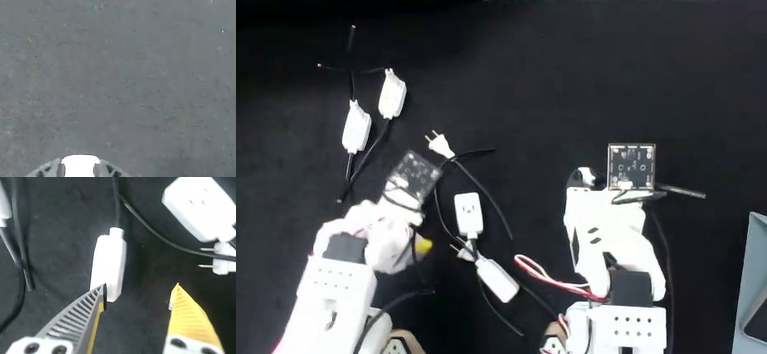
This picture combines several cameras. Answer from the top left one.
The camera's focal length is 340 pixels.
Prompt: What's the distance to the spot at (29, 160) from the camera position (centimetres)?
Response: Roughly 21.2 cm from the viewpoint.

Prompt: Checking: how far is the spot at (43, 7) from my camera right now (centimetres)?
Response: Around 28.0 cm.

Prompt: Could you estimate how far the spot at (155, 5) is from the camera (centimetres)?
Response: Around 28.2 cm.

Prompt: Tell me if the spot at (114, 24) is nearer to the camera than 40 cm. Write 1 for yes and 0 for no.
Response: 1

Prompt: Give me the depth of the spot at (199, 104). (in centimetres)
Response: I'd say 23.5 cm.

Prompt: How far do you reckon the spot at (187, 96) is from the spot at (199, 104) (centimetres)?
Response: ~0.9 cm

